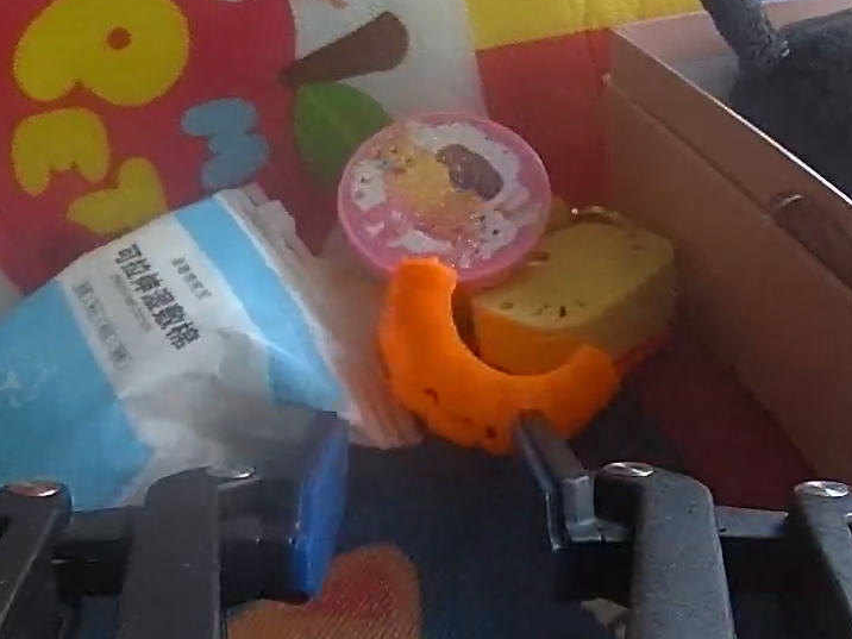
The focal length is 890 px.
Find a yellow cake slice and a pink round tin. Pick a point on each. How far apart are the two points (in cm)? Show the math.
Yellow cake slice: pixel (572, 287), depth ≈ 21.6 cm
Pink round tin: pixel (444, 204), depth ≈ 22.9 cm
Difference in the image plane ≈ 3.7 cm
Depth difference = 22.9 − 21.6 = 1.3 cm
Straight-line distance = √(difference in the image plane² + depth difference²) = √(3.7² + 1.3²) = 3.9 cm
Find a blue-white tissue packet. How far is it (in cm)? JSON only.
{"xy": [168, 346], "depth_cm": 18.7}
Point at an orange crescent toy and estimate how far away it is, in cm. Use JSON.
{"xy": [477, 382], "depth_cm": 19.5}
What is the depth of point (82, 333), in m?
0.195
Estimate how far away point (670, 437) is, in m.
0.206
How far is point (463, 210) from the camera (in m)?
0.228
